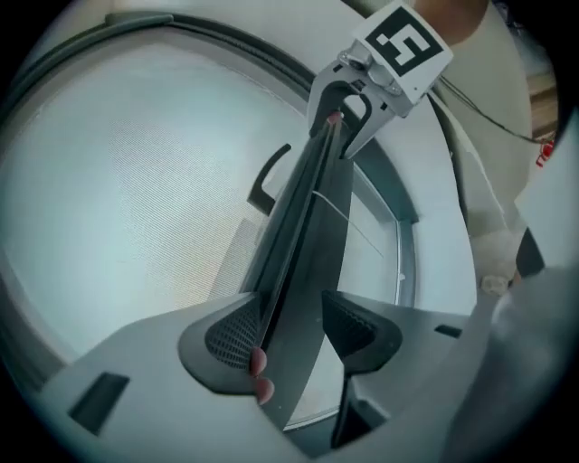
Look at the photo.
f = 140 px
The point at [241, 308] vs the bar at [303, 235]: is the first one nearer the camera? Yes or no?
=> yes
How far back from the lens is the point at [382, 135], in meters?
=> 0.378 meters
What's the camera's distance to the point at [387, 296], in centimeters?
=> 50.2 centimeters
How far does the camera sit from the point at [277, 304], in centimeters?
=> 13.1 centimeters
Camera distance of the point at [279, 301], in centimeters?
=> 13.3 centimeters
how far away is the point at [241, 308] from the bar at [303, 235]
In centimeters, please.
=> 10.5 centimeters
